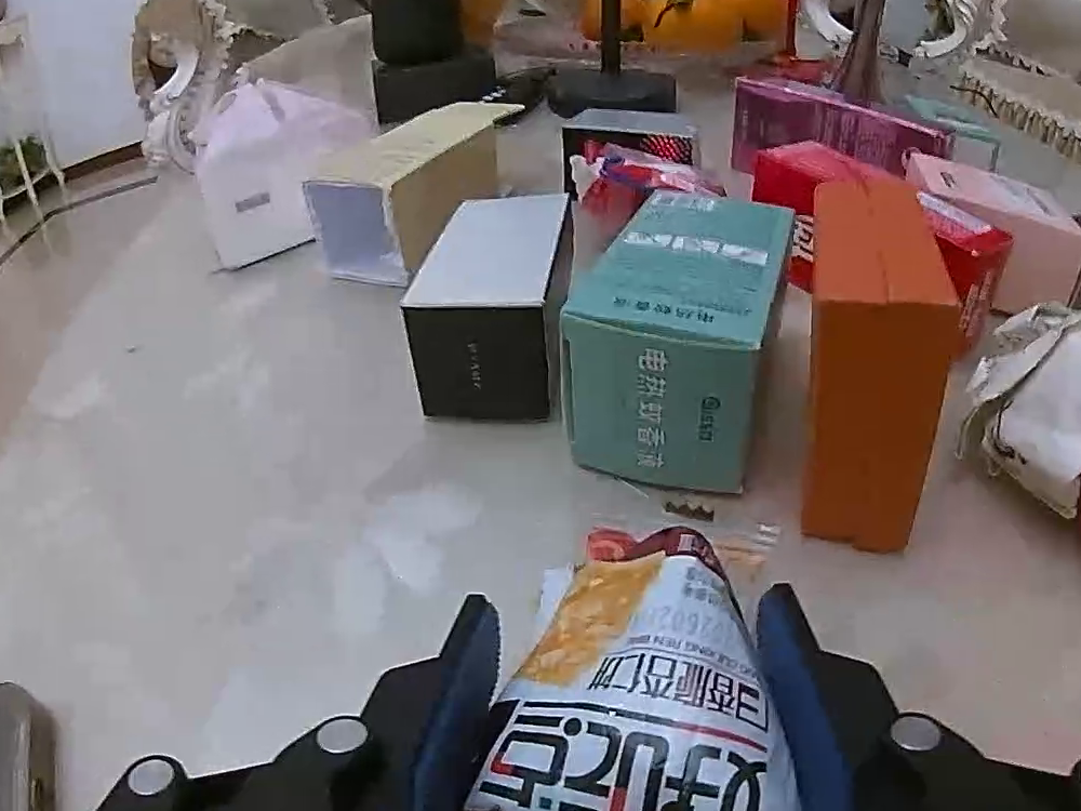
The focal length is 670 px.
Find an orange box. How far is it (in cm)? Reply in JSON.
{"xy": [877, 388], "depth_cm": 12.6}
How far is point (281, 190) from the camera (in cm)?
26.9
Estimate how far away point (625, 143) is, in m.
0.291
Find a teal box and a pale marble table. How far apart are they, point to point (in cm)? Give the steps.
Teal box: pixel (677, 356), depth ≈ 14.6 cm
Pale marble table: pixel (120, 442), depth ≈ 18.4 cm
Gap in the image plane ≈ 18.9 cm
Depth gap = 18.4 - 14.6 = 3.8 cm
Total distance = √(gap in the image plane² + depth gap²) = √(18.9² + 3.8²) = 19.3 cm
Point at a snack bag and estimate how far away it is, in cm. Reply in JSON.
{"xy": [650, 756], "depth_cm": 8.3}
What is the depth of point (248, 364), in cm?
21.6
